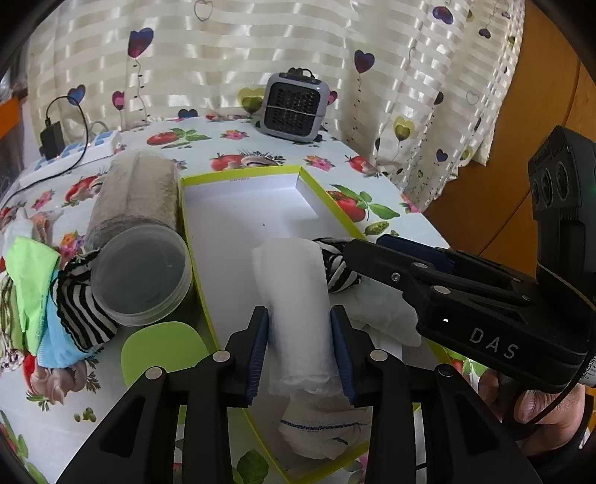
How far is the rolled white cloth at (294, 298) from where the picture was taken? About 10.5 centimeters.
Say the depth of the yellow-green box at (238, 175). About 24.8 centimeters.
I need to know which is nearer the camera, the grey fan heater at (294, 106) or the spot at (274, 284). The spot at (274, 284).
Is the gap between the camera and the green lid at (160, 350) smaller than 5 centimeters? (yes/no) No.
Depth to the spot at (315, 157), please. About 38.7 centimeters.
